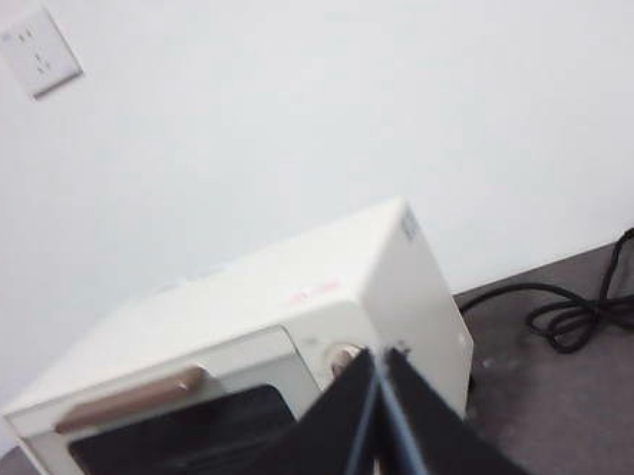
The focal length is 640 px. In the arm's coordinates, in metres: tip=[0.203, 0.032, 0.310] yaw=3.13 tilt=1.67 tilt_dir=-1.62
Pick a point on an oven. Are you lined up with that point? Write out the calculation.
Oven: pixel (257, 356)
Spot straight below the gripper: below the image
Error right in the image ≈ -0.139 m
Error up in the image ≈ 0.320 m
Image right, in the arm's axes = (cos(yaw), sin(yaw)) = (cos(3.13), sin(3.13)) = (-1.000, 0.012)
Image up, in the arm's axes = (-sin(yaw), cos(yaw)) = (-0.012, -1.000)
Move = error right · image right + error up · image up = -0.139 · (-1.000, 0.012) + 0.320 · (-0.012, -1.000) = (0.135, -0.322) m
New position = tip + move = (0.203, 0.032) + (0.135, -0.322) = (0.338, -0.290) m
Distance to move = √(0.135² + (-0.322)²) = 0.349 m
Lined up (within 0.02 m)? 0.349 ≥ 0.02, so no
